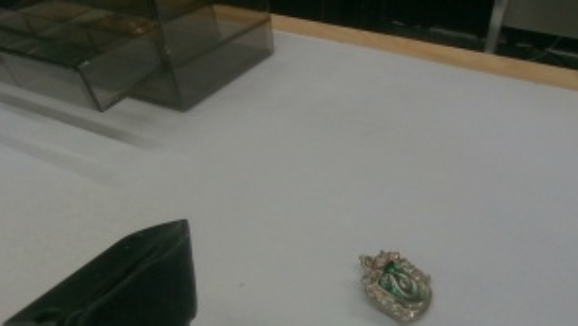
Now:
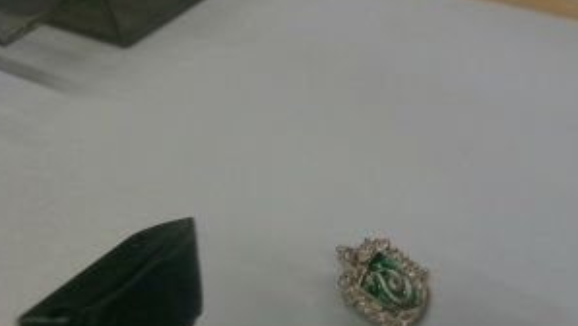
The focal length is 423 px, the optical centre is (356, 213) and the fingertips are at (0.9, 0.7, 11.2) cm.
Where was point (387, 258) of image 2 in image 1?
[398, 265]
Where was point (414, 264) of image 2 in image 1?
[418, 271]
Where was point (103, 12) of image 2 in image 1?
[170, 85]
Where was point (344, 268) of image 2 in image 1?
[365, 271]
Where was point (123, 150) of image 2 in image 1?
[186, 189]
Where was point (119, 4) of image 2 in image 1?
[182, 79]
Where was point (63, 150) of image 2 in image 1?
[140, 189]
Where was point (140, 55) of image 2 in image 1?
[196, 117]
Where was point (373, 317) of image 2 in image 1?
[388, 307]
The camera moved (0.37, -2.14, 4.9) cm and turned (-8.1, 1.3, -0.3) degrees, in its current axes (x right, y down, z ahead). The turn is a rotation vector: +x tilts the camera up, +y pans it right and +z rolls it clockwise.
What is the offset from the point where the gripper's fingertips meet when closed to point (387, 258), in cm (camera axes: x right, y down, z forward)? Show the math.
In image 1: (398, 265)
Lens distortion: small
Corrected for the turn = (398, 265) rotated by (8.1, -1.3, 0.3) degrees = (388, 205)
Disparity in y = 205 - 258 = -53 px
Pixels from centre = 205 - 213 = -8 px
Depth = (focal length · move down - pixels from centre · move ahead) / disparity = (423 · (-2.14) - (-8) · 4.9) / (-53) = (-905.22 - (-39.2)) / (-53) = -866.02 / (-53) = 16.3 cm
Right of the camera = (x - centre x) · depth / focal length = (387 - 356) · 16.3 / 423 = 1.2 cm
Down from the camera = (y - centre y) · depth / focal length = (258 - 213) · 16.3 / 423 = 1.7 cm
From the fingertips = (right, down, depth) - fingertips = (1.2, 1.7, 16.3) - (0.9, 0.7, 11.2) = (0.3, 1.0, 5.1) cm
Between the fingers? no
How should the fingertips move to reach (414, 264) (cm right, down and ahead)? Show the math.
In image 1: (418, 271)
Lens distortion: small
Corrected for the turn = (418, 271) rotated by (8.1, -1.3, 0.3) degrees = (408, 211)
Disparity in y = 211 - 264 = -53 px
Pixels from centre = 211 - 213 = -2 px
Depth = (focal length · move down - pixels from centre · move ahead) / disparity = (423 · (-2.14) - (-2) · 4.9) / (-53) = (-905.22 - (-9.8)) / (-53) = -895.42 / (-53) = 16.9 cm
Right of the camera = (x - centre x) · depth / focal length = (414 - 356) · 16.9 / 423 = 2.3 cm
Down from the camera = (y - centre y) · depth / focal length = (264 - 213) · 16.9 / 423 = 2.0 cm
From the fingertips = (right, down, depth) - fingertips = (2.3, 2.0, 16.9) - (0.9, 0.7, 11.2) = (1.4, 1.3, 5.7) cm
Between the fingers? no
